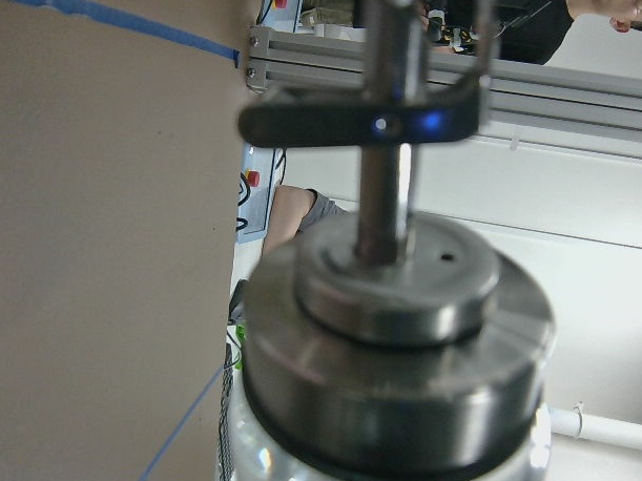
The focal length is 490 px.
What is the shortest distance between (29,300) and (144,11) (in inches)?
7.97

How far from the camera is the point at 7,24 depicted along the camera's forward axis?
0.718 ft

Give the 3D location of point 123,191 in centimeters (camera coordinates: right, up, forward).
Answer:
(-13.9, 3.4, 34.1)

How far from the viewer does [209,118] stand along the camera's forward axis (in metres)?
0.475

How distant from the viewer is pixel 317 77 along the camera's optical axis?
0.530 metres

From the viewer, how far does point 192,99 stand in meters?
0.429

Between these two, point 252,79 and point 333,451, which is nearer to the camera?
point 333,451

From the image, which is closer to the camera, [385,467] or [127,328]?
[385,467]

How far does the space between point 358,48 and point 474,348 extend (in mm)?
452

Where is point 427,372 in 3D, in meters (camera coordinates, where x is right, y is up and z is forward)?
(0.026, -0.032, 0.119)

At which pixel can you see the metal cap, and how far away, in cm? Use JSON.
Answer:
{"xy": [394, 348], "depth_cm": 12.5}

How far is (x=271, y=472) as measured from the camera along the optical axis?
0.141 meters

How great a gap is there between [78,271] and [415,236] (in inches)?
9.45

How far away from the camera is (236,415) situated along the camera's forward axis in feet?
0.494

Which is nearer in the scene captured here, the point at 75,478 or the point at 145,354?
the point at 75,478

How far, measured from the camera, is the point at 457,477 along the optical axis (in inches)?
4.87

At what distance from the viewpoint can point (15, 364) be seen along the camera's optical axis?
263 millimetres

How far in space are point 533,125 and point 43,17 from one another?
45.4cm
